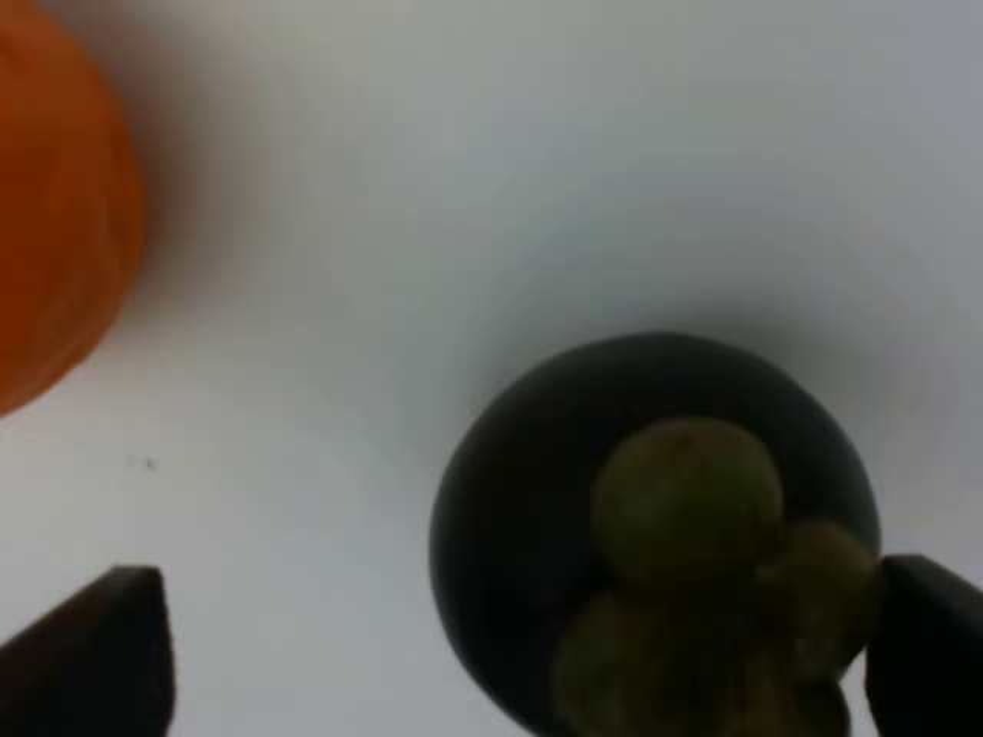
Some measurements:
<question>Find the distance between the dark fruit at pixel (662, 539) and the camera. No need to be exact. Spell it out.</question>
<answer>Eleven centimetres.</answer>
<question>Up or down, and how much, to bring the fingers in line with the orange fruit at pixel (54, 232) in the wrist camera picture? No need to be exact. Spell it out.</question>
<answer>Four centimetres up.</answer>
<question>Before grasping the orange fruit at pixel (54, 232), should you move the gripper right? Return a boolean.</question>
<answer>False</answer>
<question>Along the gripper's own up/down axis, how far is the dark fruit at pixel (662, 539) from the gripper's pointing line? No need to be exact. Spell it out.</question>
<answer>One centimetre up.</answer>
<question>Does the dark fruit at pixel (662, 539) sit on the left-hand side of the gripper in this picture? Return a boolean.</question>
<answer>False</answer>
